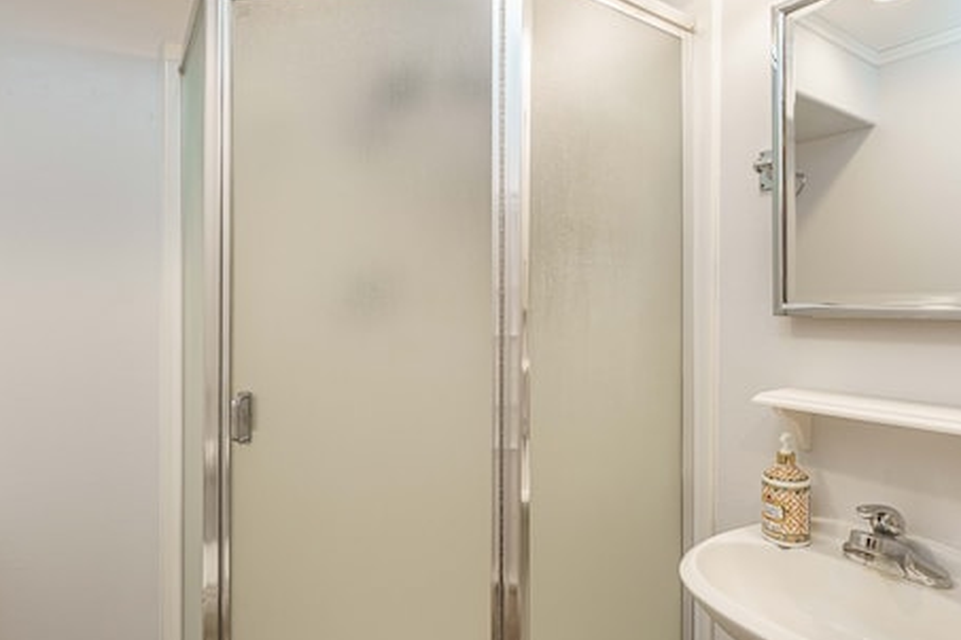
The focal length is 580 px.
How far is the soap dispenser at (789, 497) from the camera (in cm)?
115.6
